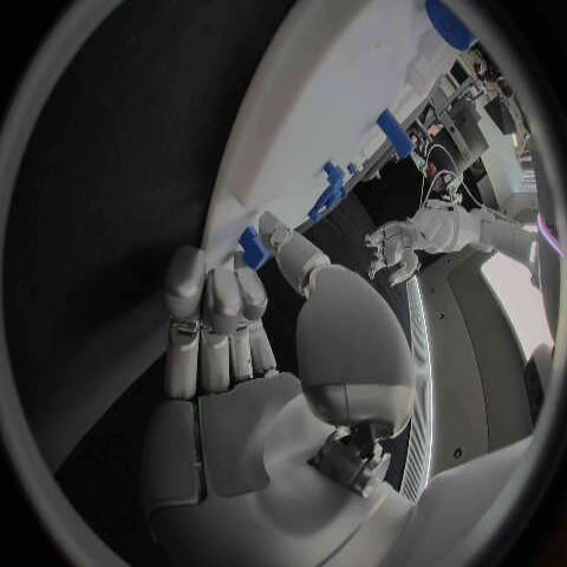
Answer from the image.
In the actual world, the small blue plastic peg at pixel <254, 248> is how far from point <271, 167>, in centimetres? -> approximately 6.7 cm
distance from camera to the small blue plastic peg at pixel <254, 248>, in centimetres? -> approximately 12.0 cm
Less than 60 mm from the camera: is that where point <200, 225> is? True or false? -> false
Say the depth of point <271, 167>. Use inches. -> approximately 2.2 in
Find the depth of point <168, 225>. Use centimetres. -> approximately 6.0 cm
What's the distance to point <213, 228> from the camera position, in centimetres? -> approximately 8.5 cm
